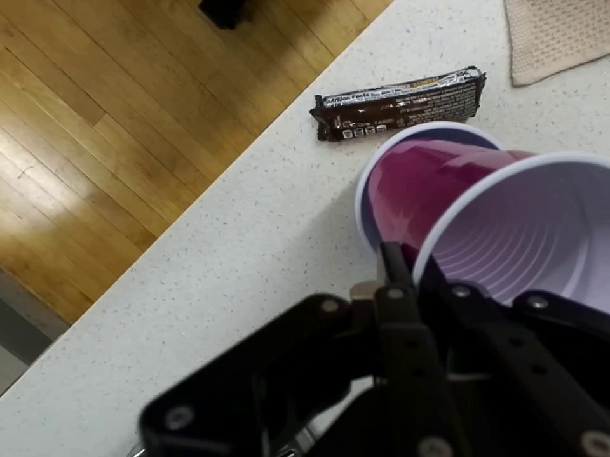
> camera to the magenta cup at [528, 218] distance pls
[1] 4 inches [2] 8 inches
2
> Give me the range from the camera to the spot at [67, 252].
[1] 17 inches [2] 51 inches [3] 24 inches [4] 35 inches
2
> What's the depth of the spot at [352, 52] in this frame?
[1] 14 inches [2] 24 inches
1
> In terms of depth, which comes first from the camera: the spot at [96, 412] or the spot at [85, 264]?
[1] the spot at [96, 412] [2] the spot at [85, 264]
1
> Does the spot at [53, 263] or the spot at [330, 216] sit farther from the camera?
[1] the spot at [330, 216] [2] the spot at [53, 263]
2
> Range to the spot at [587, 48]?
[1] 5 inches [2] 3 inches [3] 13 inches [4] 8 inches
3
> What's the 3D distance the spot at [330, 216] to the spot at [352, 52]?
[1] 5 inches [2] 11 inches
1
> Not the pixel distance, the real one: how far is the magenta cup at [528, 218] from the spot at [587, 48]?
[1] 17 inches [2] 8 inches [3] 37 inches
2
